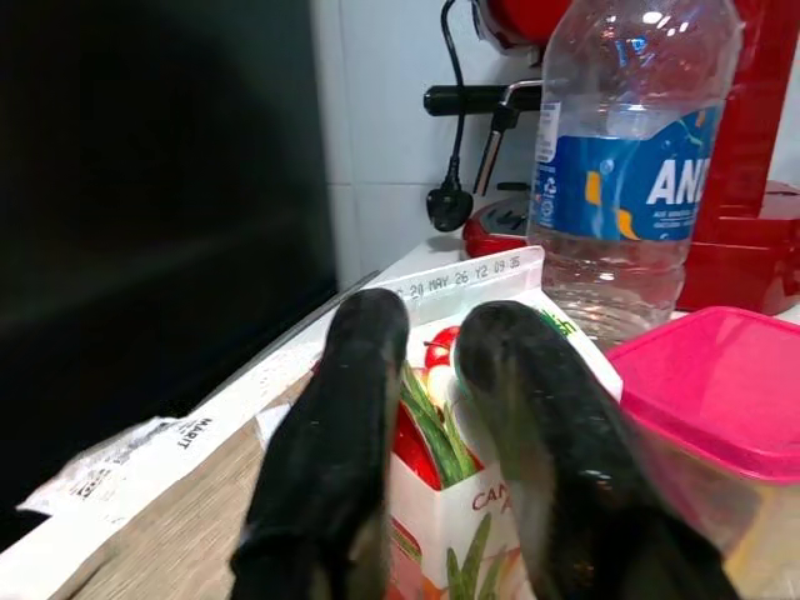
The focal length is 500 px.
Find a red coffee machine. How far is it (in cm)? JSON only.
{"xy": [743, 263], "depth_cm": 32.6}
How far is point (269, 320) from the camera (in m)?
0.517
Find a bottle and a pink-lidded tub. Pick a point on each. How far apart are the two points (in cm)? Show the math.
Bottle: at (638, 69), depth ≈ 15.9 cm
Pink-lidded tub: at (713, 378), depth ≈ 15.9 cm
Gap in the image plane ≈ 10.1 cm
Depth gap = 15.9 − 15.9 = 0.0 cm
Straight-line distance = √(gap in the image plane² + depth gap²) = √(10.1² + 0.0²) = 10.1 cm
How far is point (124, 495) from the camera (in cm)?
19.8
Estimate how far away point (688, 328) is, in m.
0.188
